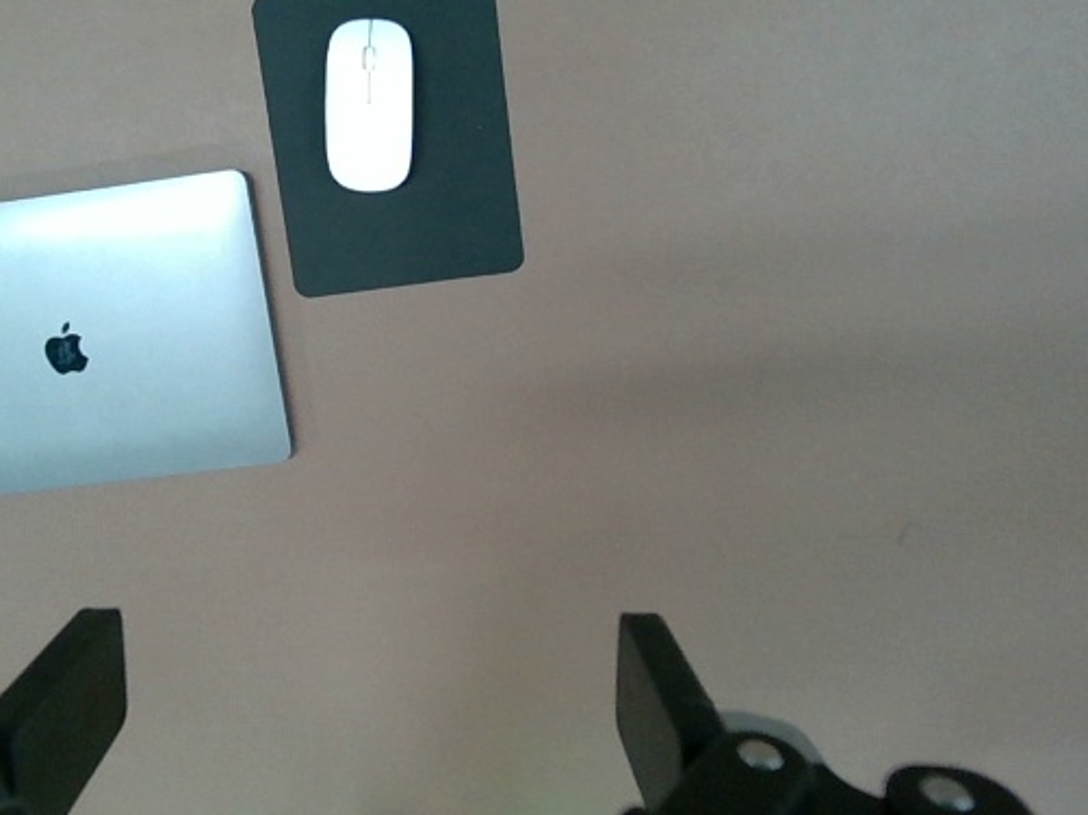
Q1. Of the white mouse at x=369, y=48 and the laptop at x=76, y=339, which is smaller once you account for perspective?
A1. The white mouse.

Q2. To place the white mouse at x=369, y=48 at the laptop at x=76, y=339, which direction across the image would it travel, left or right?
A2. Left.

Q3. To get the white mouse at x=369, y=48 onto the laptop at x=76, y=339, is the required image direction down or up?
A3. Down.

